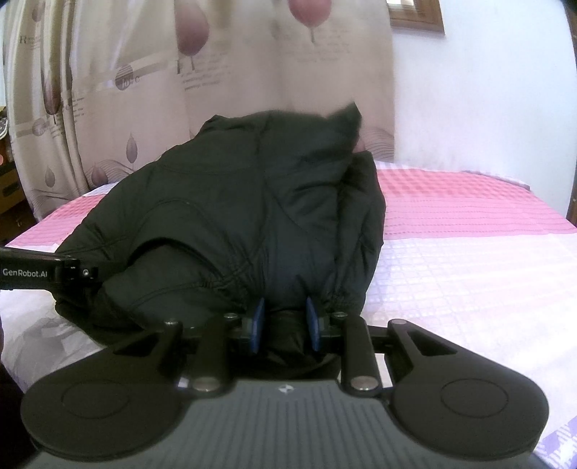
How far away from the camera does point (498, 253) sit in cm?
22.3

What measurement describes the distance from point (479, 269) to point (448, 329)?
0.304ft

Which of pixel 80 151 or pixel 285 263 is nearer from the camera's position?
pixel 285 263

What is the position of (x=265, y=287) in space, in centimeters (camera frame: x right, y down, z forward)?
(-1.2, 2.3, 14.0)

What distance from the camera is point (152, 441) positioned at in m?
0.035

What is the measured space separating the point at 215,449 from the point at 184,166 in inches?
8.35

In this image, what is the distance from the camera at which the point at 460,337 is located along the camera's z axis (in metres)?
0.146

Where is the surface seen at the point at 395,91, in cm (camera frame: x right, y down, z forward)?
(23.1, -33.0, 48.0)

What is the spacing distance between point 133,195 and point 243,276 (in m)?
0.158

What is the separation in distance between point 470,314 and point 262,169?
18.9cm

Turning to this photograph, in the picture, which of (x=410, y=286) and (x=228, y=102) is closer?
(x=410, y=286)

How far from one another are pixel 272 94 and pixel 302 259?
20.10 inches

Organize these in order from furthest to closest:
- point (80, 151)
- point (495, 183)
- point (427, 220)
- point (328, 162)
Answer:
1. point (80, 151)
2. point (495, 183)
3. point (427, 220)
4. point (328, 162)

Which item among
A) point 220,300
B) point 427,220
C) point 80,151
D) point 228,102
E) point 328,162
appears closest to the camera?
point 220,300

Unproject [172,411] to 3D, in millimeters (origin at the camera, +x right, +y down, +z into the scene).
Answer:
(-24, 34, 44)

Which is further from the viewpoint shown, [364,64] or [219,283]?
[364,64]

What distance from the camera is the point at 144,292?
0.133m

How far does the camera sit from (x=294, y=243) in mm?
154

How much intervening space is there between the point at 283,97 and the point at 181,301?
518 millimetres

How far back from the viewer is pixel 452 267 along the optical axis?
0.216 metres

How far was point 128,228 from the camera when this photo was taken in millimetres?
206

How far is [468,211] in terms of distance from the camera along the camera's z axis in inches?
12.67

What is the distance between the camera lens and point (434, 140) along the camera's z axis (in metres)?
0.511
